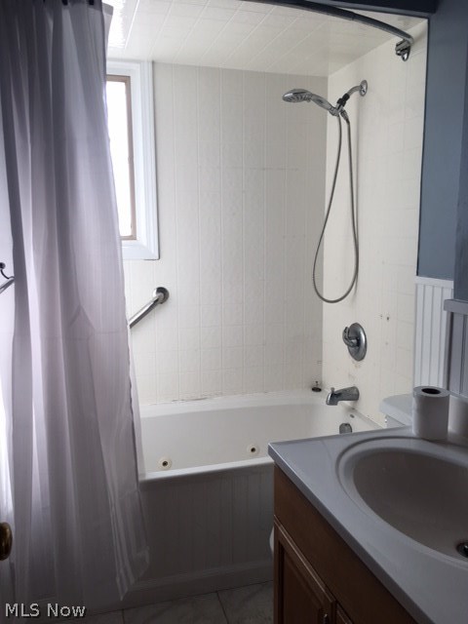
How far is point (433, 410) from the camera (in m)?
1.22
